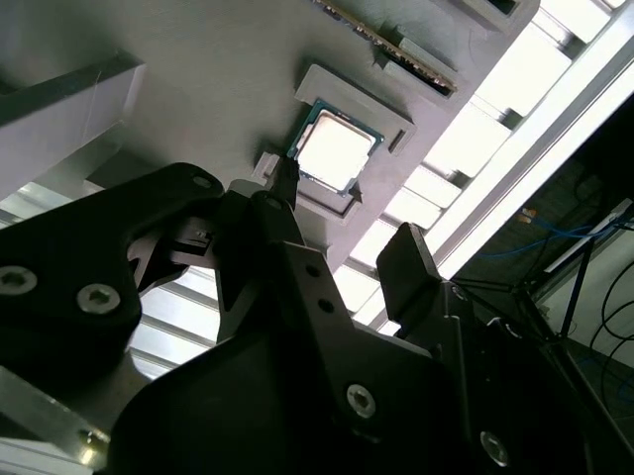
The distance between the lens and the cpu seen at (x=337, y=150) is 19 centimetres.
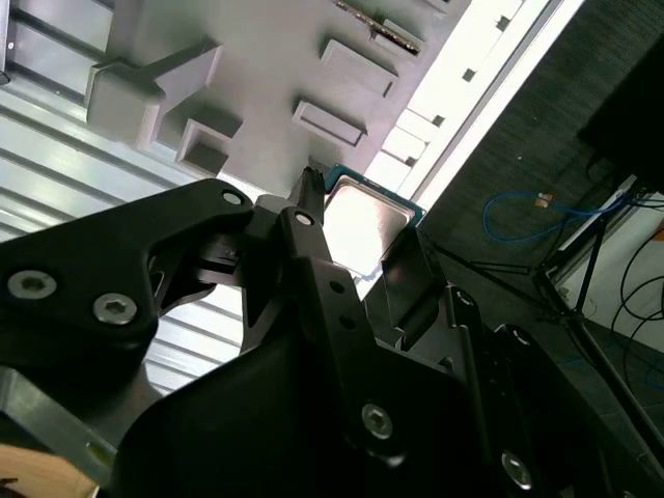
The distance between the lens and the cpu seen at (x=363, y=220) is 15 centimetres.
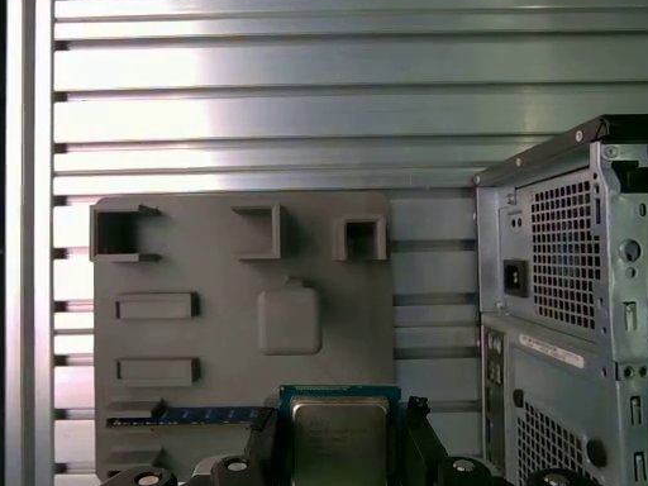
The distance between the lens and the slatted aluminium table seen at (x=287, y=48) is 38 centimetres.
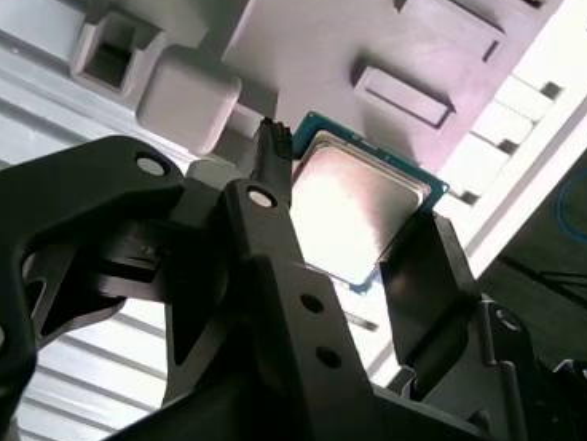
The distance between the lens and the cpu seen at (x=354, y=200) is 16 centimetres.
